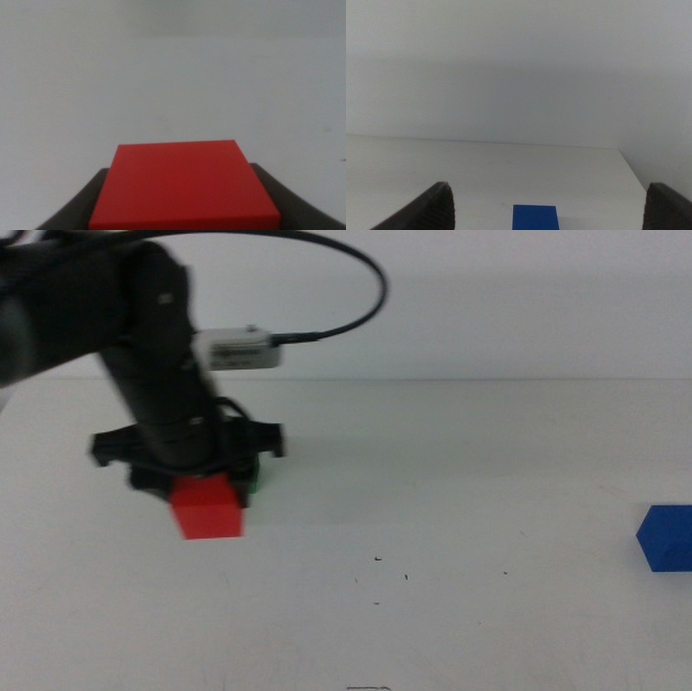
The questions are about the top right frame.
What is the lateral distance, with direction, from the gripper tips to the blue cube seen at (535, 223)?
Left 7 mm

Tell me how much farther the gripper must advance to line up with the blue cube seen at (535, 223).
179 mm

